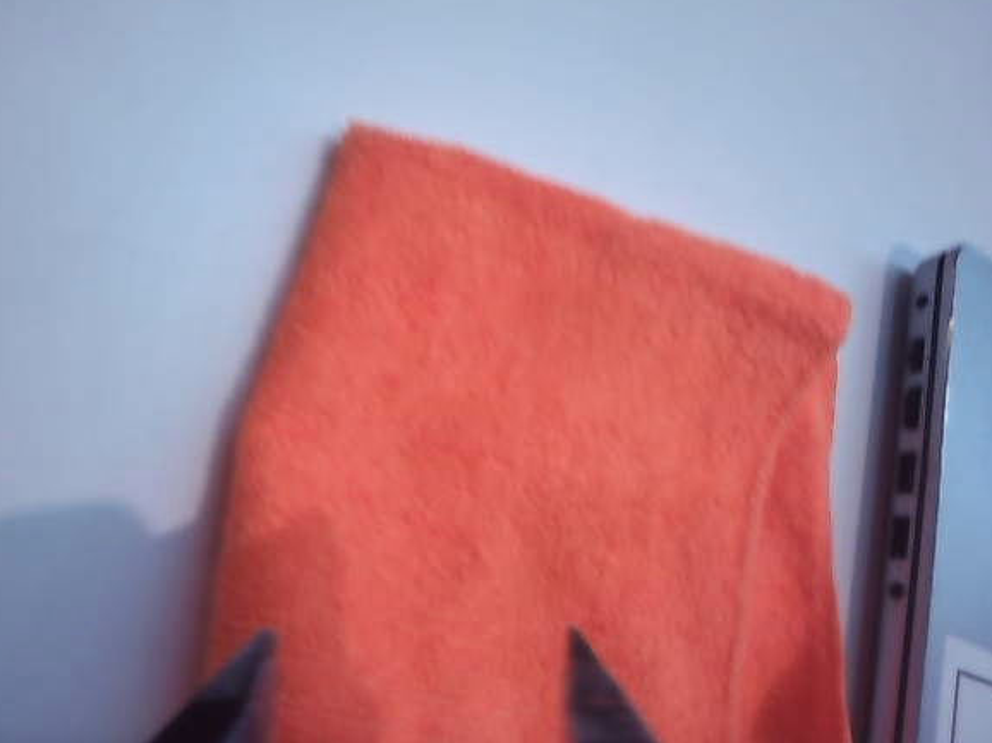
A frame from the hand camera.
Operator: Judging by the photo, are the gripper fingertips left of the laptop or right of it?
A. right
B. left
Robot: B
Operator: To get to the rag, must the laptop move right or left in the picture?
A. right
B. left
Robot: B
